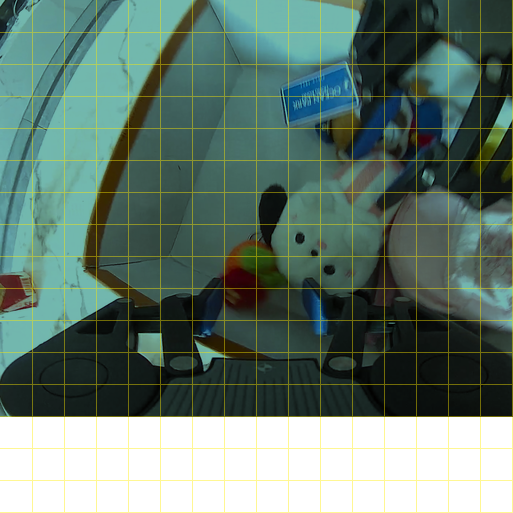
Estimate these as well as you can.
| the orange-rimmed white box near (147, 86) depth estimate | 15.8 centimetres |
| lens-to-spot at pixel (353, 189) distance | 15.5 centimetres |
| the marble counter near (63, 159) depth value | 30.2 centimetres |
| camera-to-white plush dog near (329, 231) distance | 15.5 centimetres |
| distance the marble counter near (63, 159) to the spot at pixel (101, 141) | 8.1 centimetres |
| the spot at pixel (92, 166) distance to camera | 28.5 centimetres |
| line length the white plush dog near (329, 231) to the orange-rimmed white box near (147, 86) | 15.0 centimetres |
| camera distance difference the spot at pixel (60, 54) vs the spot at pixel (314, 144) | 76.4 centimetres |
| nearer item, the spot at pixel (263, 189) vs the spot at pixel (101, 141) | The spot at pixel (263, 189) |
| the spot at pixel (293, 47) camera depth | 20.5 centimetres |
